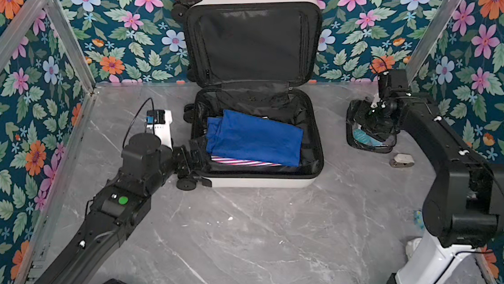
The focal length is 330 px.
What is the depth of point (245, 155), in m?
0.947
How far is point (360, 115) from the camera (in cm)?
84.9
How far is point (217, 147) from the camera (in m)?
0.951
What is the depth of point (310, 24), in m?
0.887
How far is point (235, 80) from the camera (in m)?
1.084
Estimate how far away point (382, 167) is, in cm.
101.4
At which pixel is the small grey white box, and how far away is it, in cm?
(399, 160), 98.3 cm
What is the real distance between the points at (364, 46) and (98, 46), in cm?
91.7
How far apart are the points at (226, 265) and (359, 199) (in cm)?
41.8
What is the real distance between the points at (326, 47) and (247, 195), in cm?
58.3
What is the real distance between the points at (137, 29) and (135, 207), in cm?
69.7
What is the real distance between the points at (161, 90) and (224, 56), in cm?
32.6
